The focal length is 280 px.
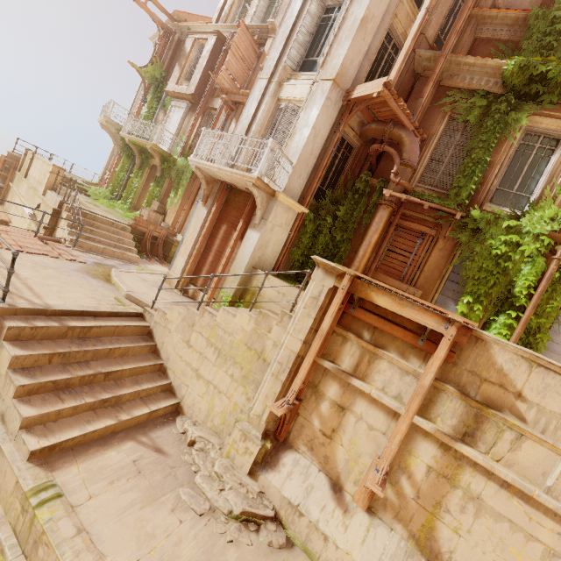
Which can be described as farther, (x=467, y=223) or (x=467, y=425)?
(x=467, y=223)

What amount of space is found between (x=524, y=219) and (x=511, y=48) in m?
8.10

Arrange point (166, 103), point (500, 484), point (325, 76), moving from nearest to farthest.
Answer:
point (500, 484) < point (325, 76) < point (166, 103)

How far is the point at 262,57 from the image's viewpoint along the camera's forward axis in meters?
15.5

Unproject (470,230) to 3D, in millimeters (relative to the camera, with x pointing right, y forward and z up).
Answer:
(5983, 8844, 1561)

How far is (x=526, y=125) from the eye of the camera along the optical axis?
352 inches

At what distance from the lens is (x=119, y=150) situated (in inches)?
769

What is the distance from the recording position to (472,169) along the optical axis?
9.02m

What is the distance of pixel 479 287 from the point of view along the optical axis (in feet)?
27.7

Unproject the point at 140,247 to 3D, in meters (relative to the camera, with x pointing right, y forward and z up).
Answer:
(-7.16, 14.36, 1.68)

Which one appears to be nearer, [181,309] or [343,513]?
[343,513]

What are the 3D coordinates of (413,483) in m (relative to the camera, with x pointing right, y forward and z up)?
(2.13, 4.50, -3.26)

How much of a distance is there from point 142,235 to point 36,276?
323 inches

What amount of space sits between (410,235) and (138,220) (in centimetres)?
1245

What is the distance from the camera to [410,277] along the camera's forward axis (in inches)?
379

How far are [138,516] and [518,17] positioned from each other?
61.6ft

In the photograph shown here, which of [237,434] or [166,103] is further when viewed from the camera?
[166,103]

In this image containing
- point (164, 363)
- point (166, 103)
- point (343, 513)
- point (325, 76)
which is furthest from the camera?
point (166, 103)

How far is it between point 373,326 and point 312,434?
235cm

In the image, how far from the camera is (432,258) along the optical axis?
9.30 meters

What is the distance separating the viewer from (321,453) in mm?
5188

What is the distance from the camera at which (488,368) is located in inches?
170

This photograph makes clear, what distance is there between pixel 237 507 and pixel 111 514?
1.90 metres
